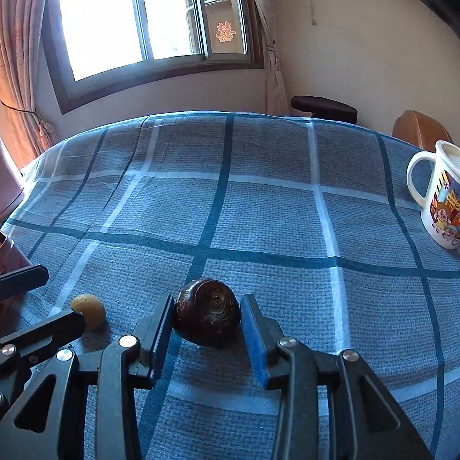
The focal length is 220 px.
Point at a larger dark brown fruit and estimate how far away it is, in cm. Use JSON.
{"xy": [207, 316], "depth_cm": 11.0}
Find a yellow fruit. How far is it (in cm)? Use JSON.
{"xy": [89, 311], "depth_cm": 12.5}
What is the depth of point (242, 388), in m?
0.100
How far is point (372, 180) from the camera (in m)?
0.195
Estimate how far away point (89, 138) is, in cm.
30.7
